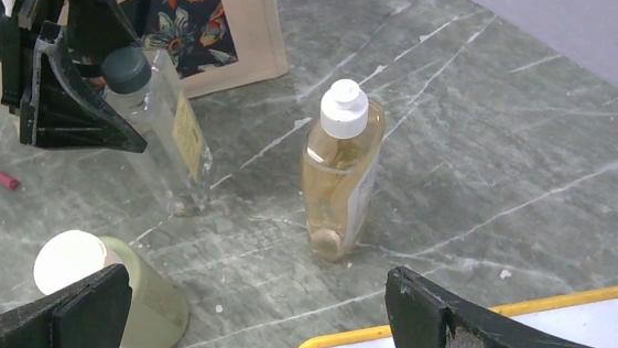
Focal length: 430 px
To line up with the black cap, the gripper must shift left.
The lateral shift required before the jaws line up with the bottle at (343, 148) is 4.9 centimeters right.
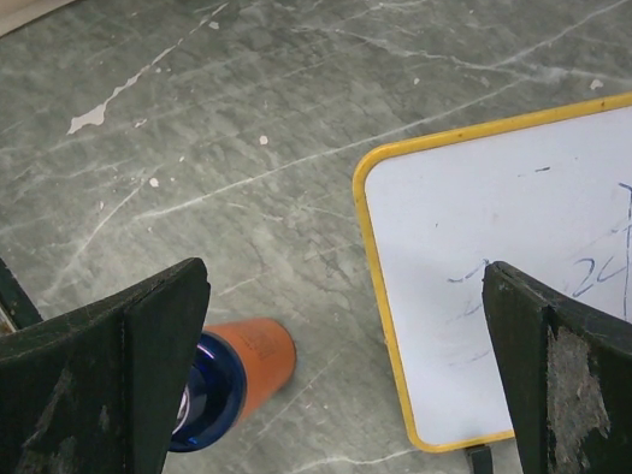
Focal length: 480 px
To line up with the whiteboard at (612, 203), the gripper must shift right.
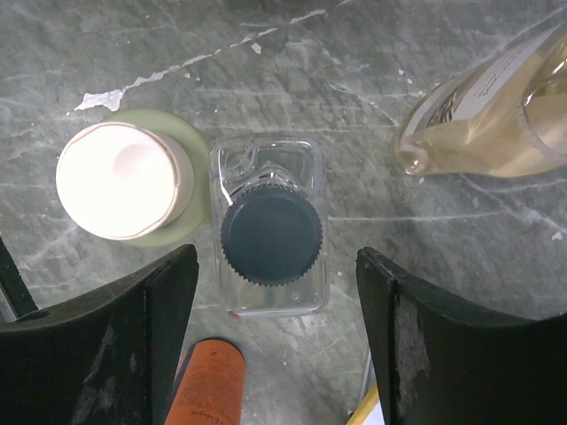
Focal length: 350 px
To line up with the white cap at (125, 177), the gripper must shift left.
